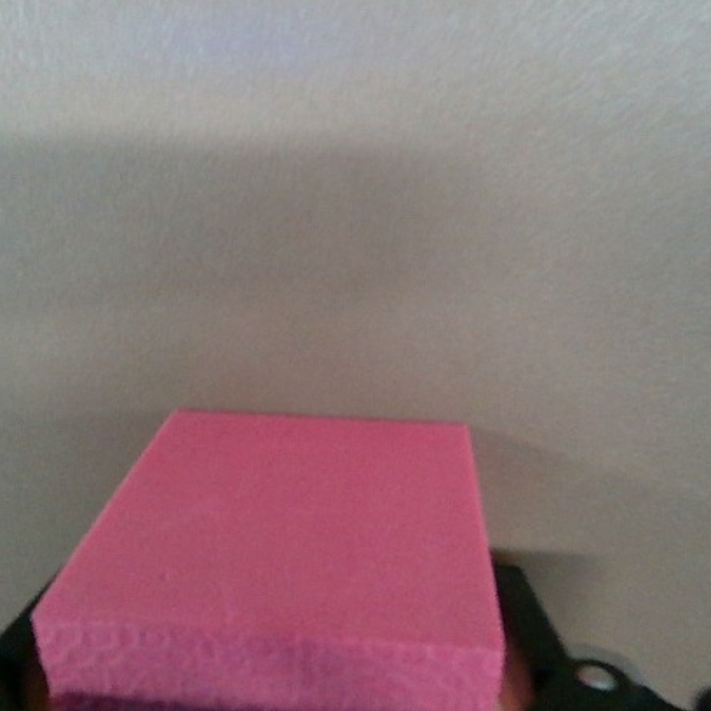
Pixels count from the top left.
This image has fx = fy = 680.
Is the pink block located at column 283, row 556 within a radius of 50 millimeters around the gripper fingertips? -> No
